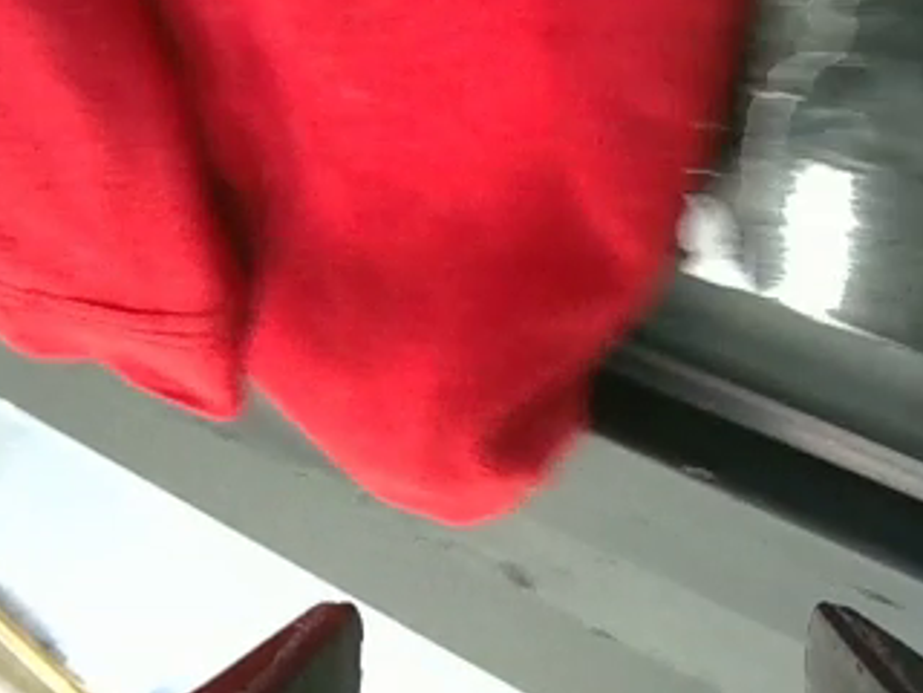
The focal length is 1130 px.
the red cloth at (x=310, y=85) L/R of the gripper: left
the red cloth depth along approach from fingertips (mm): 54
